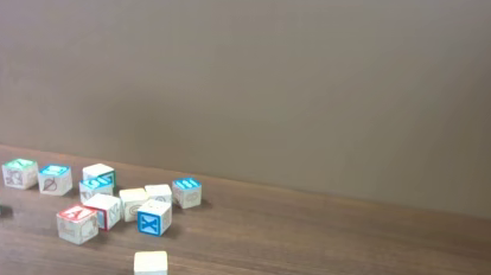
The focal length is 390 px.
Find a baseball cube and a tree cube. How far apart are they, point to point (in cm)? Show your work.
Baseball cube: at (56, 184), depth: about 50.7 cm
Tree cube: at (19, 170), depth: about 50.9 cm
Offset in the image plane: about 5.5 cm
Depth offset = 50.9 - 50.7 = 0.2 cm
Total distance = sqrt(offset in the image plane^2 + depth offset^2) = sqrt(5.5^2 + 0.2^2) = 5.5 cm
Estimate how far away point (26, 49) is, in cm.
57.8
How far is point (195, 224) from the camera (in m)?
0.497
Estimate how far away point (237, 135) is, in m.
0.615
